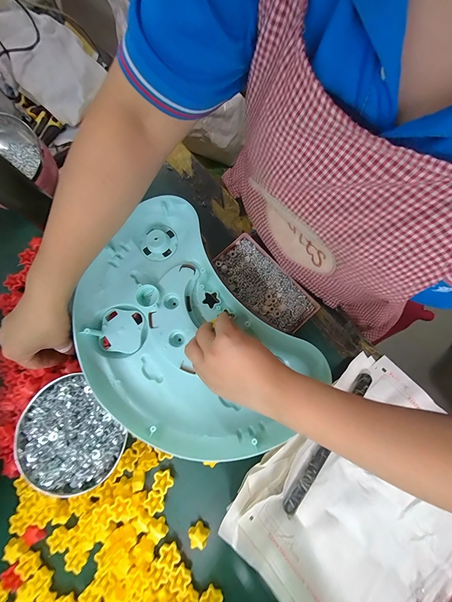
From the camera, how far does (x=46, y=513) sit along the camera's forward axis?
1.078 ft

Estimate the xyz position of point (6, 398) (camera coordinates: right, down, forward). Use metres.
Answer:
(-0.307, 0.137, 0.358)

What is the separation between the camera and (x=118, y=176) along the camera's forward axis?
0.832 feet

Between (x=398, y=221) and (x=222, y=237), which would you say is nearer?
(x=398, y=221)

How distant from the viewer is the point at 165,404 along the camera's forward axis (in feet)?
1.030

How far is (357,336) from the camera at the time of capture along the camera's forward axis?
0.370m

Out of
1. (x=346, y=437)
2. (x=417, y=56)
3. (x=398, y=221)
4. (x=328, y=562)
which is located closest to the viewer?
(x=417, y=56)

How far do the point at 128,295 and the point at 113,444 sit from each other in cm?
18.8

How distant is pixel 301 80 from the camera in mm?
155

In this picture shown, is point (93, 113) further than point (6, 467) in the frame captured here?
No

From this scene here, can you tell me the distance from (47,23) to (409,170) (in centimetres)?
71.3

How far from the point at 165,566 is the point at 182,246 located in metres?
0.407

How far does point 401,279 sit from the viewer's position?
0.664ft

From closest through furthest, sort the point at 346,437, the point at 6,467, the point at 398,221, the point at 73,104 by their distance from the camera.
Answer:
1. the point at 398,221
2. the point at 346,437
3. the point at 6,467
4. the point at 73,104

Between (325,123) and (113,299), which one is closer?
(325,123)

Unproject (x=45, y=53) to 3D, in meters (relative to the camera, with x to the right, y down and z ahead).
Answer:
(-0.327, -0.450, 0.465)

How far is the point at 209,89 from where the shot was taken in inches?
8.84

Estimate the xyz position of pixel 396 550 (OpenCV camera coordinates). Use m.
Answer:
(0.205, 0.302, 0.310)

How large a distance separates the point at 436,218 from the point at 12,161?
0.541m

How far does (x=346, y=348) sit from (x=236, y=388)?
201 mm

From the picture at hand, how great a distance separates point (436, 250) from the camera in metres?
0.173

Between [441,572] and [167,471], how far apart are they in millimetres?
344

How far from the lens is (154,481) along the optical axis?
33.8 centimetres
